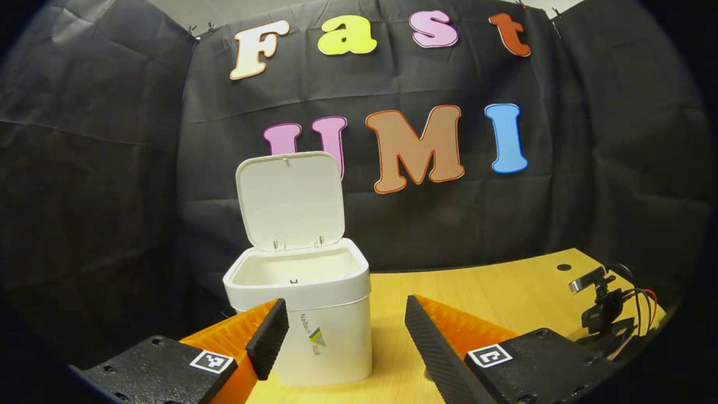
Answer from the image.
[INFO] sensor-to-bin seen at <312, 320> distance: 0.29 m
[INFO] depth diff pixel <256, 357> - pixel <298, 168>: -0.34 m
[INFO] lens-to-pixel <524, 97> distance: 0.68 m
